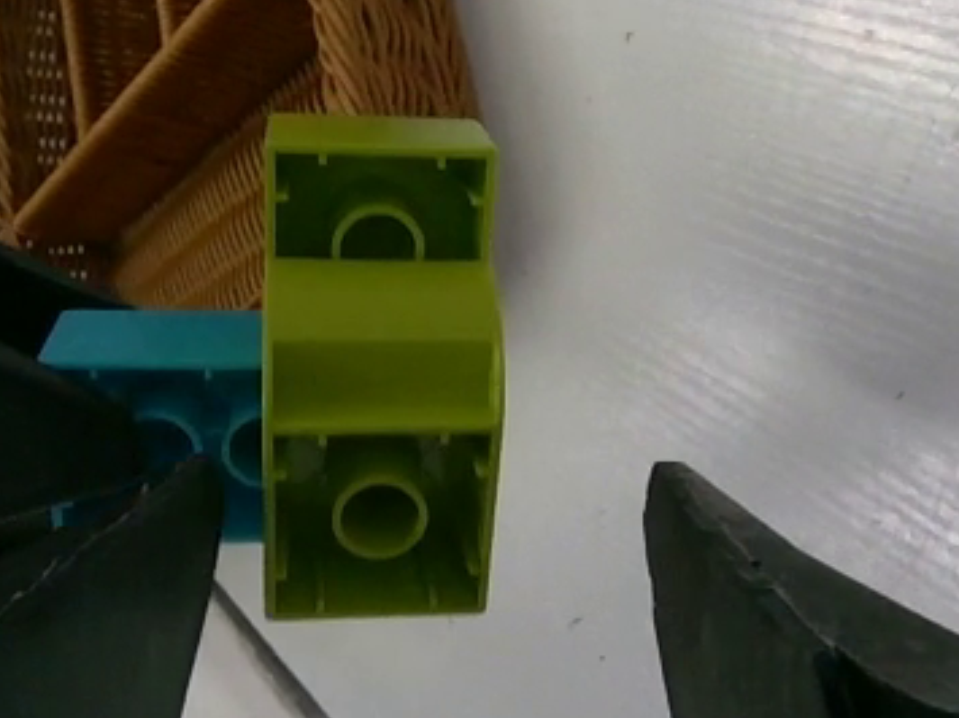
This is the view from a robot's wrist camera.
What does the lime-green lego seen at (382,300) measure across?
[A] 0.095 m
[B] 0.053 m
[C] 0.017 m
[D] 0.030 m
D

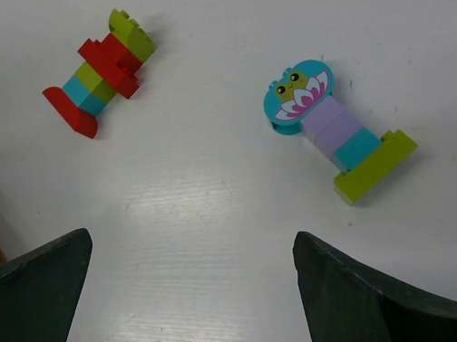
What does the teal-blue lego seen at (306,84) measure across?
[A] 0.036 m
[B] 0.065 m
A

